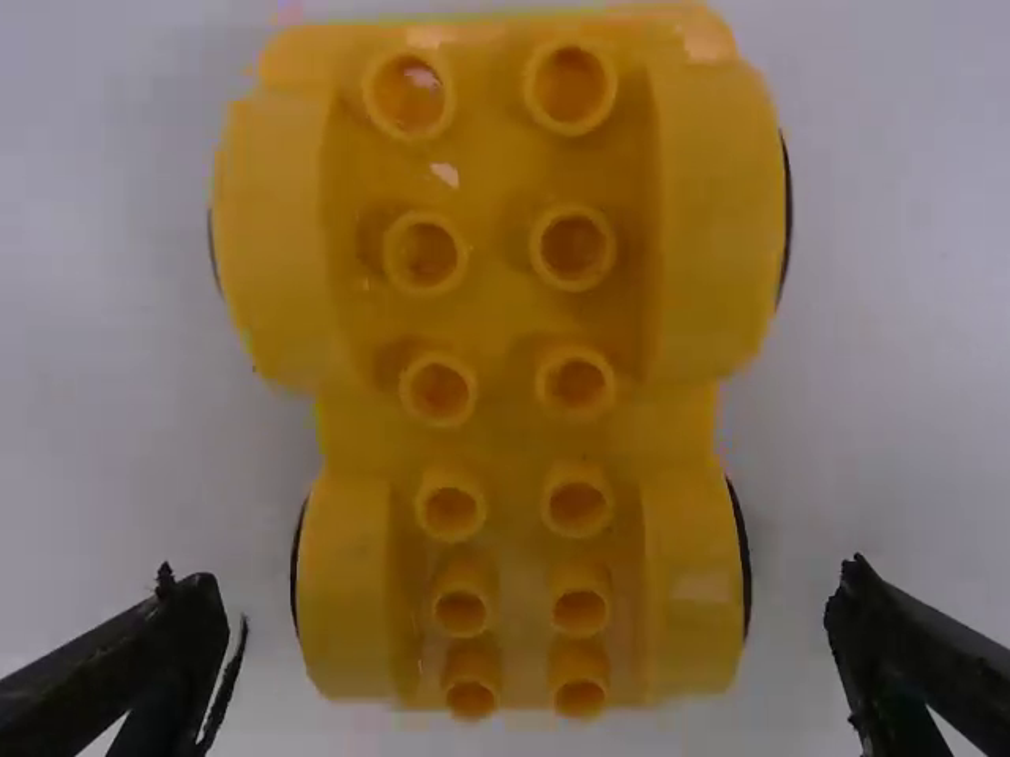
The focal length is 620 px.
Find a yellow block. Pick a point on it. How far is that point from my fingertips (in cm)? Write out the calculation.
Where the fingertips would meet: pixel (521, 607), depth ≈ 9.5 cm
Yellow block: pixel (499, 229), depth ≈ 6.7 cm
Forward = object depth - fingertip depth = 6.7 - 9.5 = -2.8 cm
Right of the fingertips ≈ -0.3 cm
Down from the fingertips ≈ -5.1 cm
Total distance = √(forward² + right² + down²) = √((-2.8)² + (-0.3)² + (-5.1)²) = 5.8 cm
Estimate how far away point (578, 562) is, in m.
0.08
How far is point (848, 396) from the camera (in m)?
0.10
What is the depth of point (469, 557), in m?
0.08
